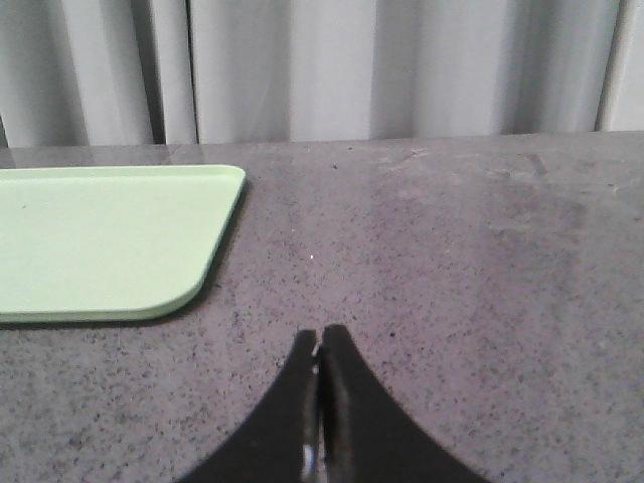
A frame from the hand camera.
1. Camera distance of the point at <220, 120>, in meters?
0.656 meters
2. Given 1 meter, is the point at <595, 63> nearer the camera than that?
yes
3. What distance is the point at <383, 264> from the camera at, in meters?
0.358 meters
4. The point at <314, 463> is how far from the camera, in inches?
2.5 inches
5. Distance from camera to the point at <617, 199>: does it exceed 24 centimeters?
yes
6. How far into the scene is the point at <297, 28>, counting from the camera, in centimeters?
60.7 centimeters
